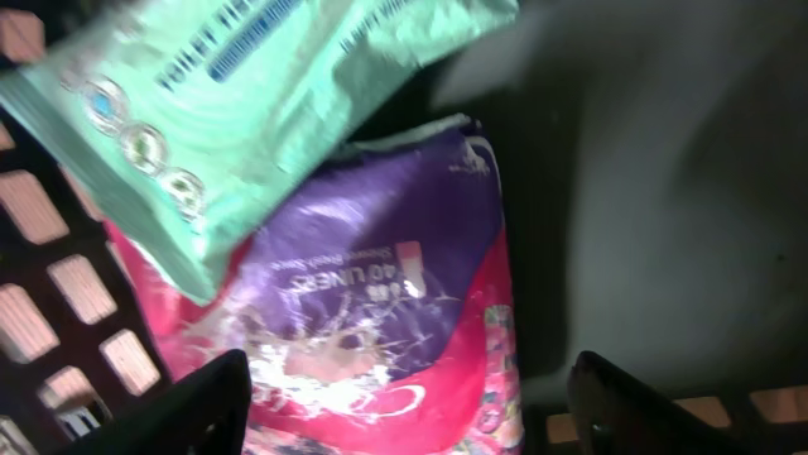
Compared with the fingertips, the packet @ [197, 99] sits off to the side by 49 millimeters left.
To bring the jaws onto the packet @ [197, 99] vertically in the wrist view, the gripper should travel 57 millimeters up.
Ignoring sideways offset, the packet @ [197, 99] is ahead of the fingertips along the gripper's axis by 30 millimeters.
